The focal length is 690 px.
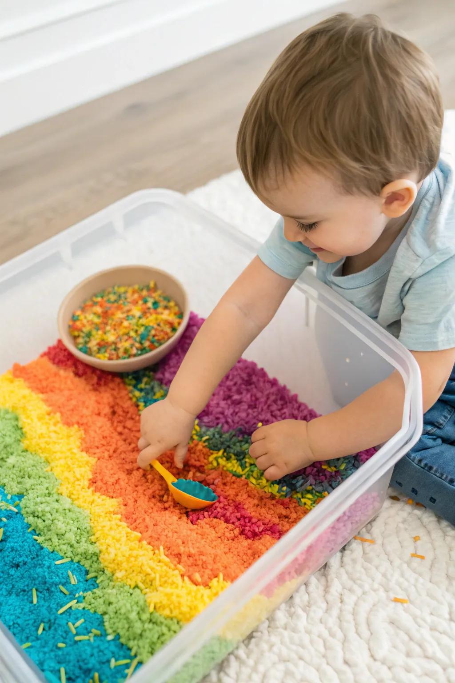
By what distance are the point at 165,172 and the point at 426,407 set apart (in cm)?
90

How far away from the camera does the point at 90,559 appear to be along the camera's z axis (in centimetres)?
77

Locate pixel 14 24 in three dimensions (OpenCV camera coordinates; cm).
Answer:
(-47, -71, 153)

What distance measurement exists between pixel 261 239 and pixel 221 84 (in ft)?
2.25

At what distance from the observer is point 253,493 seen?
855 millimetres

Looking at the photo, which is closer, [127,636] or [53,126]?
[127,636]

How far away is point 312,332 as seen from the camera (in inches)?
42.3

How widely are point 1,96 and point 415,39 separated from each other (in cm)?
108

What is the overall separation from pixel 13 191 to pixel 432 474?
1.06m

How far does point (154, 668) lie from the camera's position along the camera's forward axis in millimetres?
606

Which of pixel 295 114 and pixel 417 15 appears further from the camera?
pixel 417 15

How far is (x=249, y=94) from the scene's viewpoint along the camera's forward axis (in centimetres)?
172

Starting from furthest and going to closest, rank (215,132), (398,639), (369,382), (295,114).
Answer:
(215,132) → (369,382) → (398,639) → (295,114)

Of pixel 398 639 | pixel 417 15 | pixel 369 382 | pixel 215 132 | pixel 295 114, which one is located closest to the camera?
pixel 295 114

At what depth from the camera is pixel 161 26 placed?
5.80 feet

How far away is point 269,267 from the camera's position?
34.9 inches

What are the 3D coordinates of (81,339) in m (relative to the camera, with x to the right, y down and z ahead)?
(-0.22, 0.00, 1.04)

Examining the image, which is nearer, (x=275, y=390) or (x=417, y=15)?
(x=275, y=390)

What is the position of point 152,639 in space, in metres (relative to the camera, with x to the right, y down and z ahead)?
(-0.07, 0.30, 0.68)

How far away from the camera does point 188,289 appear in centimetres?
118

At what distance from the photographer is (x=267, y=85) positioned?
645 millimetres

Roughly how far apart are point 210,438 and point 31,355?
350 mm

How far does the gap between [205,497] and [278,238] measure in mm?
331
